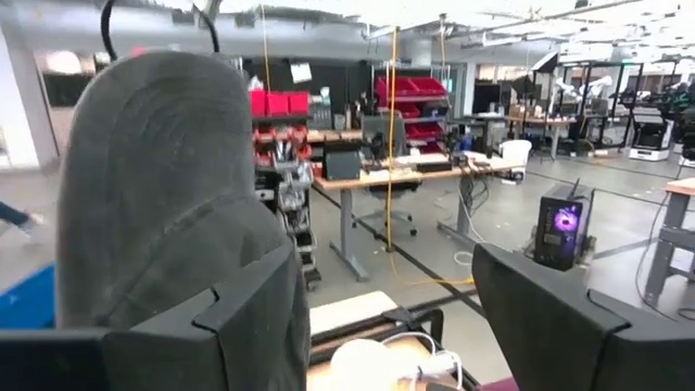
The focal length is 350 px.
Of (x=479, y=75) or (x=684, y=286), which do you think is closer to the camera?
(x=684, y=286)

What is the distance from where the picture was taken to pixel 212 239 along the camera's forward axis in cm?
16.3

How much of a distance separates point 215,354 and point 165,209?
0.370ft

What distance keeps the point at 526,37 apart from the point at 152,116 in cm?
672.3

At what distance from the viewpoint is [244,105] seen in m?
0.204

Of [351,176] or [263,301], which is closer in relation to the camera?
[263,301]

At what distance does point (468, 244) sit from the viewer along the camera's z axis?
3.173 meters

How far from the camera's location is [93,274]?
0.429 feet

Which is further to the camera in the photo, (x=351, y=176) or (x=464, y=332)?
(x=351, y=176)

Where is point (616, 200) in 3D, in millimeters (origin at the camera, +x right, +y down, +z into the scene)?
(3456, 26, 4480)

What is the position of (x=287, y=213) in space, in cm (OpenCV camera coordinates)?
(-42.0, 10.2, 238.9)

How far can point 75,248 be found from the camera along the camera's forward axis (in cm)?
12.9

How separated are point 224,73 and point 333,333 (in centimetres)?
69.6

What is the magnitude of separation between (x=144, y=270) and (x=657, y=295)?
10.422 ft

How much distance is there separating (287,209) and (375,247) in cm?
112.9

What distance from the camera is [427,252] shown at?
10.080ft

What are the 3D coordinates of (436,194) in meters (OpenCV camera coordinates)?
(1.145, -0.045, 4.610)

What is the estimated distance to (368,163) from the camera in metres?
2.804

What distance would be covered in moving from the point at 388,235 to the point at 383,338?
2429mm

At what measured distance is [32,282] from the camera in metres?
1.991

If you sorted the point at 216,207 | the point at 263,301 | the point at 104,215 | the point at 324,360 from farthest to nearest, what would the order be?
the point at 324,360
the point at 216,207
the point at 104,215
the point at 263,301

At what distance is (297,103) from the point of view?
2.256 meters

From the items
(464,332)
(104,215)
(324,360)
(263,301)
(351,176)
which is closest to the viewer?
(263,301)
